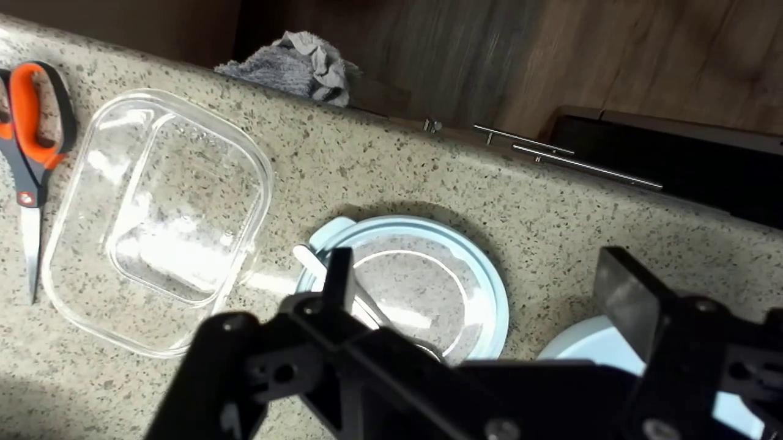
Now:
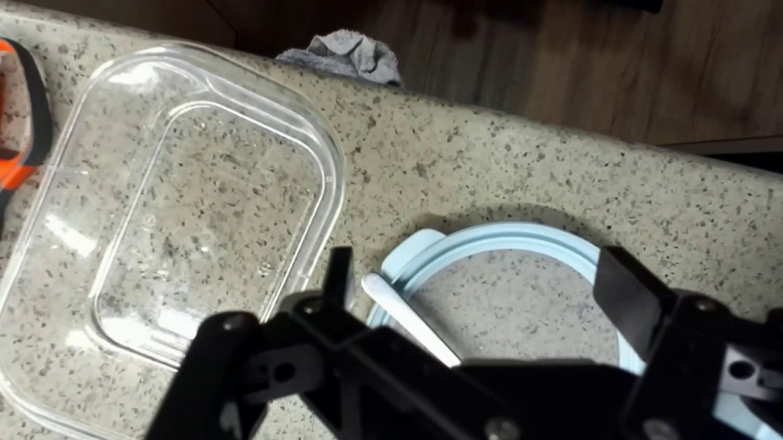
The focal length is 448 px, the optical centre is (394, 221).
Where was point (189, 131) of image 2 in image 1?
[172, 133]
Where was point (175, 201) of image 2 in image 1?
[164, 183]
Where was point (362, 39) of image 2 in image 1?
[317, 46]
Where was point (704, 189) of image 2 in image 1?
[562, 200]
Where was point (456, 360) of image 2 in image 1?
[362, 308]
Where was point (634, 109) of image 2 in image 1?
[640, 63]
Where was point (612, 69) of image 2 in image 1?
[624, 19]
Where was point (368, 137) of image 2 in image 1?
[303, 145]
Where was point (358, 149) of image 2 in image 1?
[296, 153]
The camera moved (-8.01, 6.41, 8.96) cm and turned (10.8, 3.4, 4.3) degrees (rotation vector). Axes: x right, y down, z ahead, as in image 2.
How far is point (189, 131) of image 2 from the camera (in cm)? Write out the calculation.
In image 1: (172, 133)
Lens distortion: small
Without the rotation = (172, 133) rotated by (-10.8, -3.4, -4.3) degrees = (139, 235)
Shift in y = 235 - 131 = 104 px
Pixels from centre = 235 - 221 = 14 px
Depth = (focal length · move down - pixels from centre · move ahead) / shift = (448 · 6.41 - 14 · 8.96) / 104 = (2871.68 - 125.44) / 104 = 2746.24 / 104 = 26.4 cm
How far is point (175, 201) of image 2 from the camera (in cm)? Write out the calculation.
In image 1: (164, 183)
Lens distortion: small
Without the rotation = (164, 183) rotated by (-10.8, -3.4, -4.3) degrees = (129, 287)
Shift in y = 287 - 201 = 86 px
Pixels from centre = 287 - 221 = 66 px
Depth = (focal length · move down - pixels from centre · move ahead) / shift = (448 · 6.41 - 66 · 8.96) / 86 = (2871.68 - 591.36) / 86 = 2280.32 / 86 = 26.5 cm
